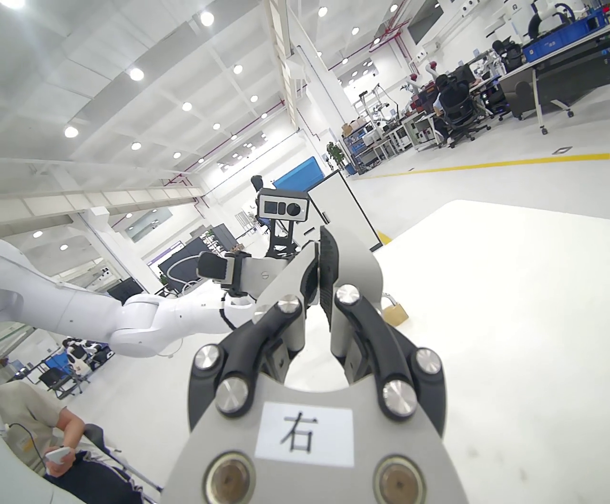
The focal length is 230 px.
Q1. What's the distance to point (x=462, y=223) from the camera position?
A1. 49.8 cm.

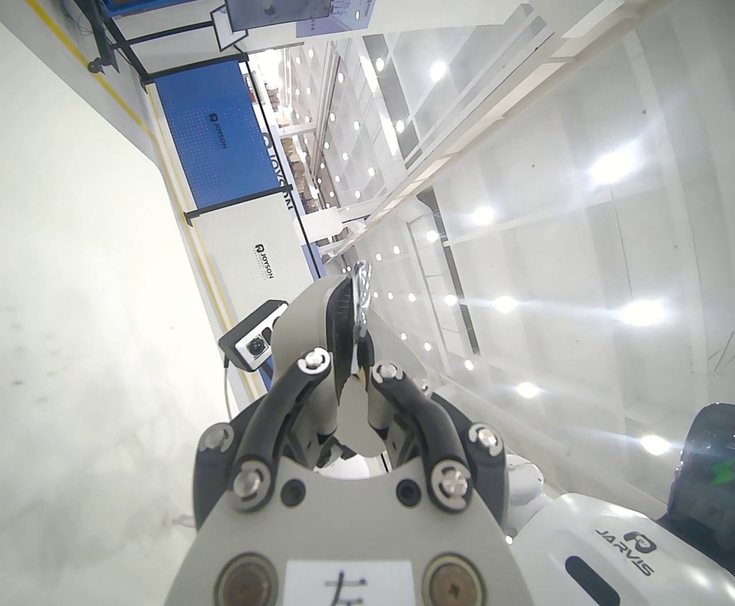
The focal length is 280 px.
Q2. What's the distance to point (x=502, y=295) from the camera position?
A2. 447.9 cm.

